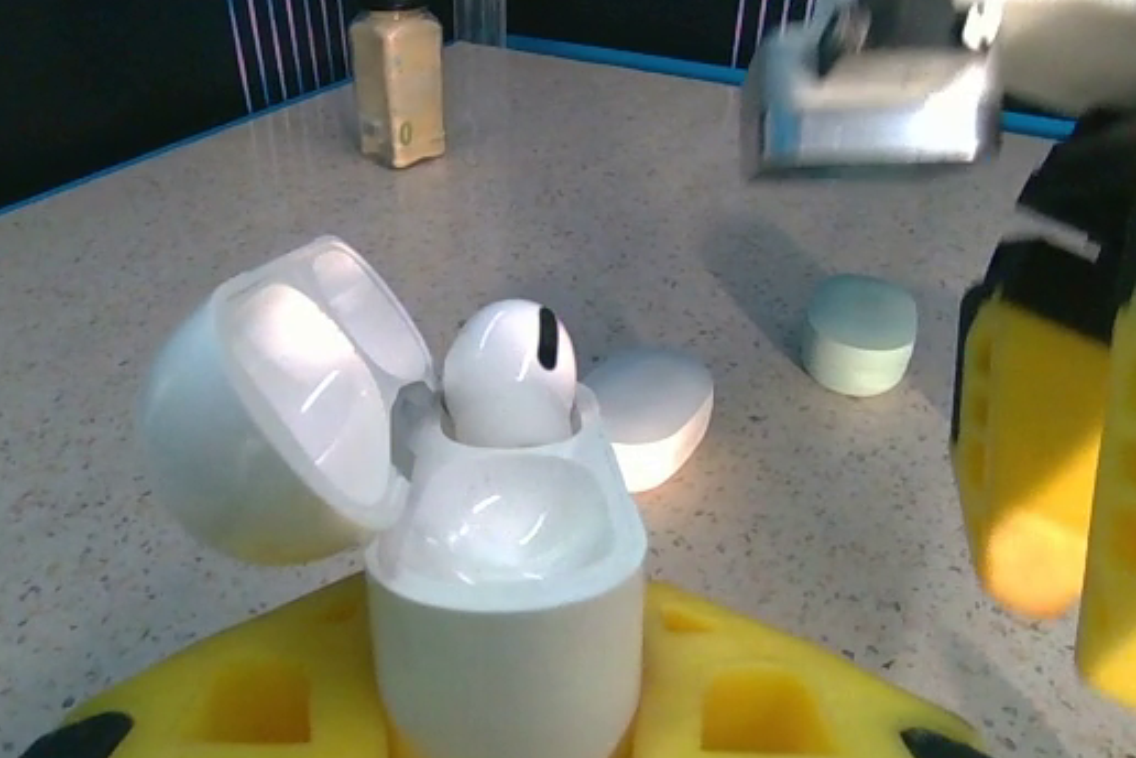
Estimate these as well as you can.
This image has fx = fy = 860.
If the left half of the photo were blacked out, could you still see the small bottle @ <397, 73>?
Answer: No
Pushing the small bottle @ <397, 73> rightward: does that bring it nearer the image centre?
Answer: Yes
